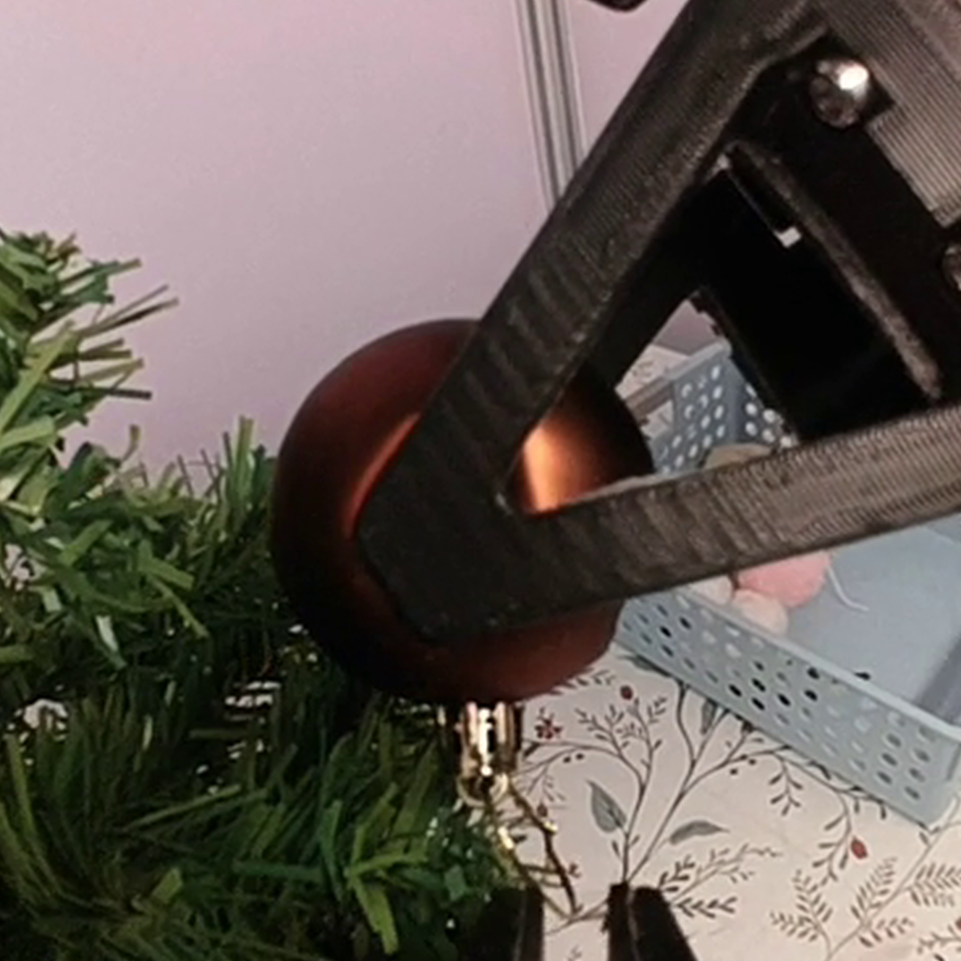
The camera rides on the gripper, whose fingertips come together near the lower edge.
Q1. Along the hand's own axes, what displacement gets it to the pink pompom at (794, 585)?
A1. 0.121m right, 0.178m down, 0.346m forward.

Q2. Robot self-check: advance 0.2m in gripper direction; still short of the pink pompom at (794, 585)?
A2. Yes.

